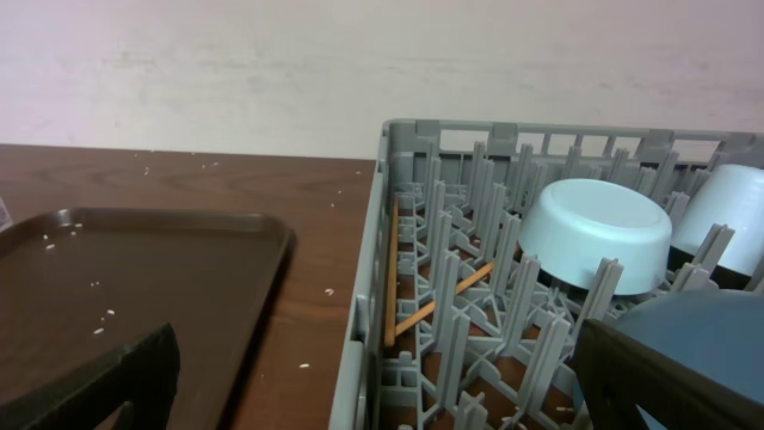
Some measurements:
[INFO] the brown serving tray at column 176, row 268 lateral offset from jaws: 200 mm to the left
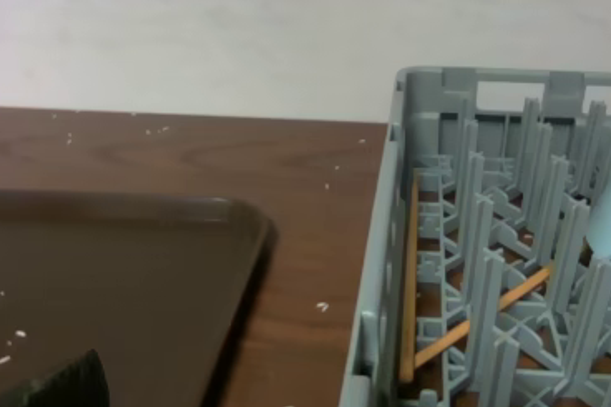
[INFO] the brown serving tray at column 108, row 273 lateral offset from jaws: 197 mm to the left
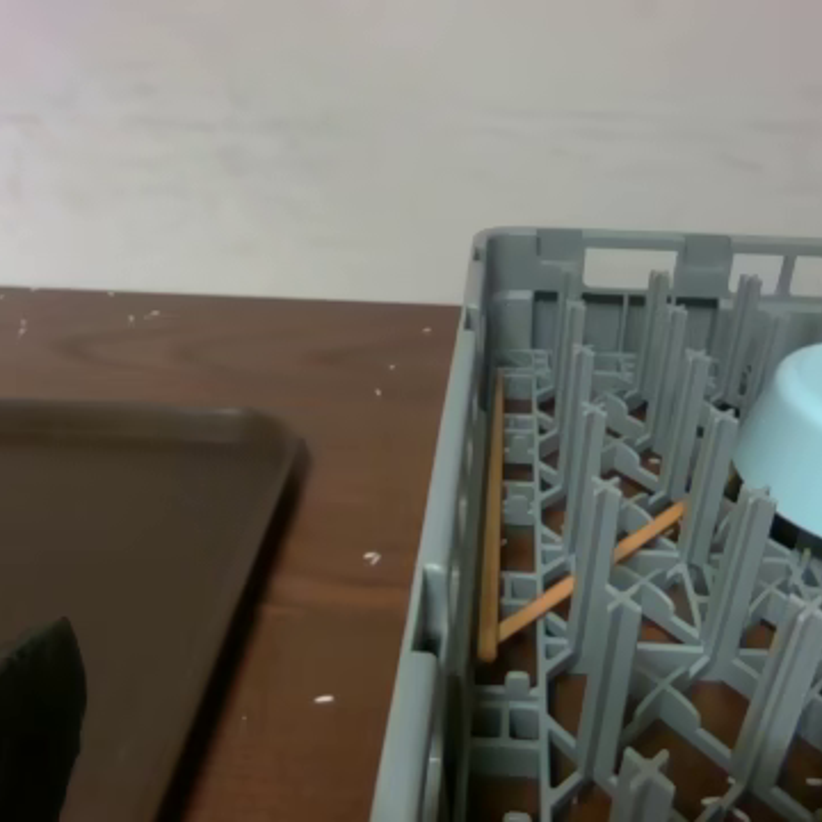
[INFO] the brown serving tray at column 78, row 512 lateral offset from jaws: 200 mm to the left
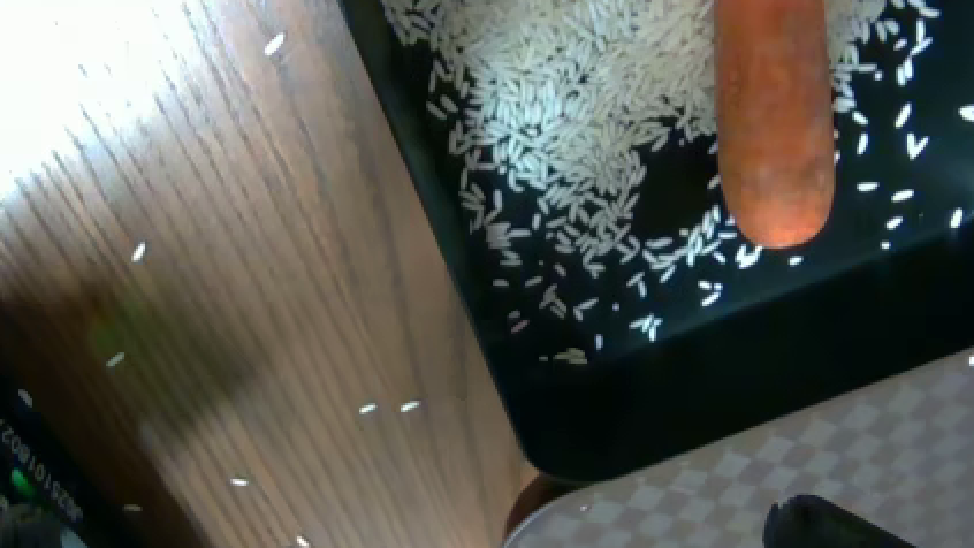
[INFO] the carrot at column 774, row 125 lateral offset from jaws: 91 mm to the right
